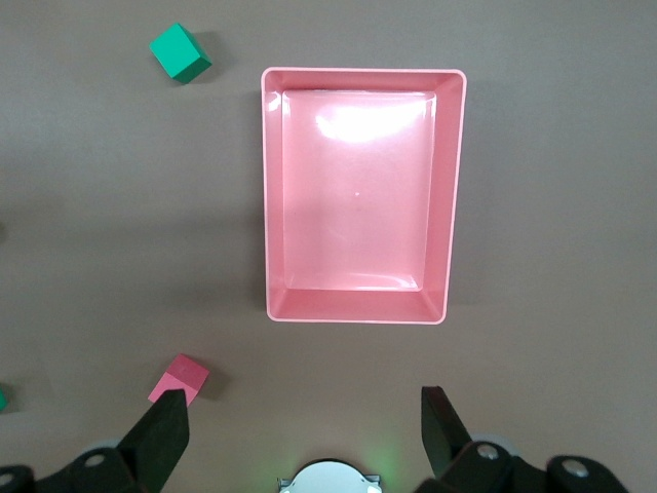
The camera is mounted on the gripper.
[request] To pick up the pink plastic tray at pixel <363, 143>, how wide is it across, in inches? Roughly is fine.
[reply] 9 in
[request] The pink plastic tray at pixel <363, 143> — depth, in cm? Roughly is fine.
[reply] 57 cm
